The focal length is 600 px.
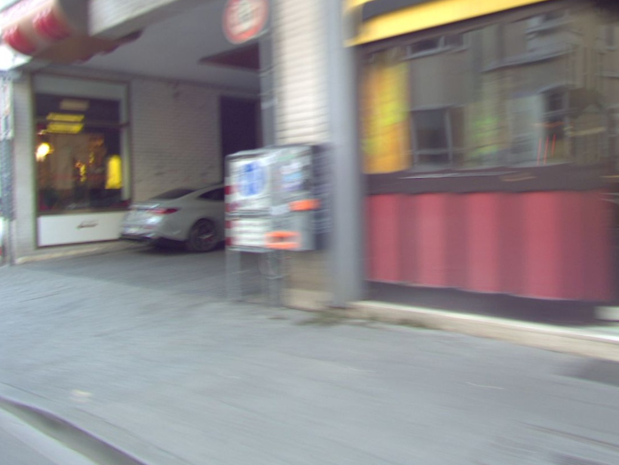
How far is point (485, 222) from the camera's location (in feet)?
16.2

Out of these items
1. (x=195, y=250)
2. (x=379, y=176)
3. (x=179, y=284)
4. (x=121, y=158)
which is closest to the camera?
(x=379, y=176)

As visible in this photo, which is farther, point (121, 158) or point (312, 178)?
point (121, 158)

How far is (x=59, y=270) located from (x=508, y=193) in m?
9.06

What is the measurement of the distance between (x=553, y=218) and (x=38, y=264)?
1078 cm

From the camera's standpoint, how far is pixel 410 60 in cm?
542

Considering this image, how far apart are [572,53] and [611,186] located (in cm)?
102

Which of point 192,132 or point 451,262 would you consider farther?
point 192,132

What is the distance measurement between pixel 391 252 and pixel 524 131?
1654mm

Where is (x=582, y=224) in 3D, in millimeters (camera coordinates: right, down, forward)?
(2053, -53, 4284)

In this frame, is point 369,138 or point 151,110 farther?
point 151,110

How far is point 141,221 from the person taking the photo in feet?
40.0

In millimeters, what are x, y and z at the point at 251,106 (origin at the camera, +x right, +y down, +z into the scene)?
(-1623, -3509, 17081)

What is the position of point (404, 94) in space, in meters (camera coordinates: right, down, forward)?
(0.88, -1.23, 5.34)

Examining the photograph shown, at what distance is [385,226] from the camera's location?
5734 mm

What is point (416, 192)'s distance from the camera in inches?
213

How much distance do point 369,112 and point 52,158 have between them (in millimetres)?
12044

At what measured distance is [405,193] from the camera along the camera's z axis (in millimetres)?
5504

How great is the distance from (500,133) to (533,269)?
170 cm

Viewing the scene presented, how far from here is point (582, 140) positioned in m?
4.27

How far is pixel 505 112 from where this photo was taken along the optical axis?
4.66 meters

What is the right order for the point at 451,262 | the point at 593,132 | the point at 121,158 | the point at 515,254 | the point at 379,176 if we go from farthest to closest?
the point at 121,158, the point at 379,176, the point at 451,262, the point at 515,254, the point at 593,132

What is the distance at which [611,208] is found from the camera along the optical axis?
4.27m
